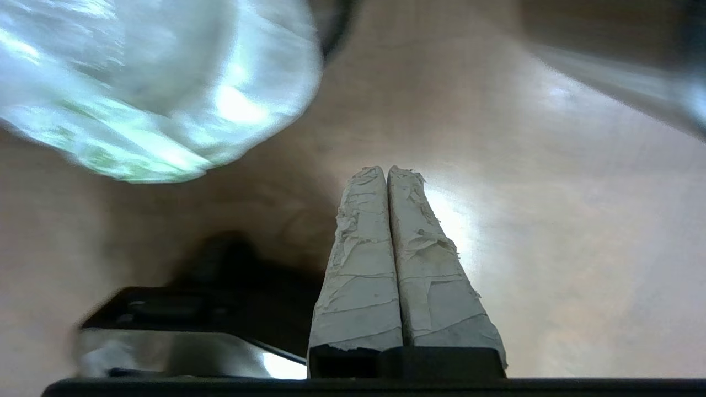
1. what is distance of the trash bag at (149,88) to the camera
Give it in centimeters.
Around 22.3 centimeters.
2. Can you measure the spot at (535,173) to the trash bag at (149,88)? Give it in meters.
Around 0.518 meters.
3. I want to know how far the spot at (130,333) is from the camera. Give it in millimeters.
Around 488 millimeters.
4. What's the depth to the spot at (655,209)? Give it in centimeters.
Around 54.4 centimeters.
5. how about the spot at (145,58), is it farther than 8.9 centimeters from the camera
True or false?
True.
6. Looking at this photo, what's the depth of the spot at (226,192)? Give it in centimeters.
Around 64.3 centimeters.
